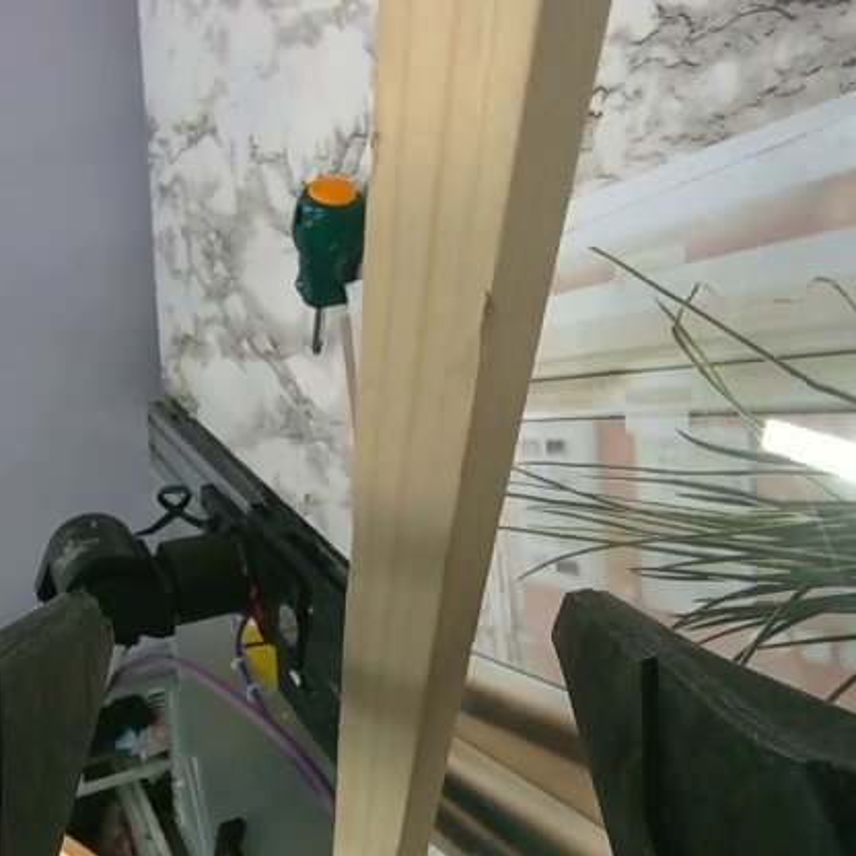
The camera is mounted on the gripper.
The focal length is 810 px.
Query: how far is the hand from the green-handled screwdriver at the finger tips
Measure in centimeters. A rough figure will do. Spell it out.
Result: Twenty-five centimetres
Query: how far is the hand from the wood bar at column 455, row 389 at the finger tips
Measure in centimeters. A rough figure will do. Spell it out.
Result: Seven centimetres
